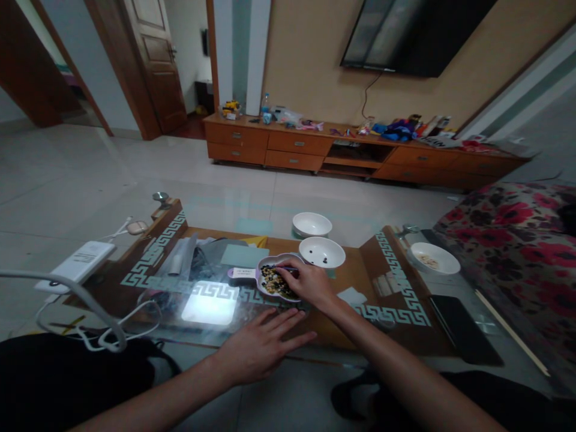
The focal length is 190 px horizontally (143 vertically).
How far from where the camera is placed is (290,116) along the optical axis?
61.64 inches

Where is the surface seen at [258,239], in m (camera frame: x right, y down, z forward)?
(-0.150, 0.152, 0.906)

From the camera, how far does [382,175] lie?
1969 millimetres

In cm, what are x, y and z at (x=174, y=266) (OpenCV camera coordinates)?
(-47.0, 28.1, 71.1)

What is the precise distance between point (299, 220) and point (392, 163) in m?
1.672

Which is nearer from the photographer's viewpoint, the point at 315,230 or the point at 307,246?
the point at 307,246

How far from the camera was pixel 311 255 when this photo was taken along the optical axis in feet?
1.762

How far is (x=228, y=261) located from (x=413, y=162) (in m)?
2.014

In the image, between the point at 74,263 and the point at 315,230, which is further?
the point at 315,230

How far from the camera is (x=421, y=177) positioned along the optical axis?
6.647 feet

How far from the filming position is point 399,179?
2.039 m

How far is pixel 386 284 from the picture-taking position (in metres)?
0.847

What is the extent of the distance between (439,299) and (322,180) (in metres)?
1.666

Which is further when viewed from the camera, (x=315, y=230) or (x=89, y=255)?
(x=315, y=230)

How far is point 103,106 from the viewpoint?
1710 millimetres

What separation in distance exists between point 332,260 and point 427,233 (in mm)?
1265

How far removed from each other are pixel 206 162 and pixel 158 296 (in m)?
1.915

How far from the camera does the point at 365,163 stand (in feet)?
6.185

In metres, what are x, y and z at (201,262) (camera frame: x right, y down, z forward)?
(-0.333, 0.236, 0.673)

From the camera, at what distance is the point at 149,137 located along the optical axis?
2065mm

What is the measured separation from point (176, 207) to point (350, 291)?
0.877m
